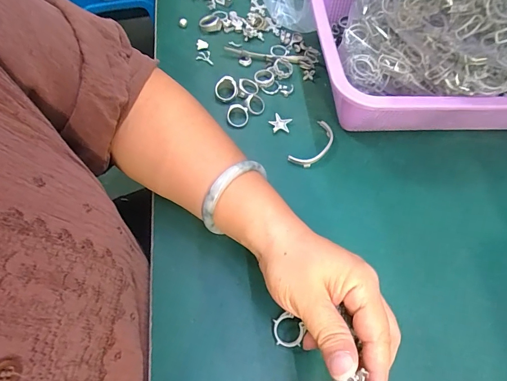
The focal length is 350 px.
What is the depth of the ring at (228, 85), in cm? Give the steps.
Edge pixels: (226, 75), (226, 102)
Real span: about 3.0 cm
Span in pixels = 102 - 75 = 27 px
Depth = focal length * real span / span in pixels = 350 * 3.0 / 27 = 38.9 cm
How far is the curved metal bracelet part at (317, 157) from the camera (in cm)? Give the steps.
Edge pixels: (328, 124), (294, 164)
Real span: about 5.5 cm
Span in pixels = sqrt((328 - 294)^2 + (164 - 124)^2) = 52 px
Depth = focal length * real span / span in pixels = 350 * 5.5 / 52 = 37.0 cm
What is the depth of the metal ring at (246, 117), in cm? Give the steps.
Edge pixels: (237, 103), (237, 128)
Real span: about 2.7 cm
Span in pixels = 128 - 103 = 25 px
Depth = focal length * real span / span in pixels = 350 * 2.7 / 25 = 37.8 cm
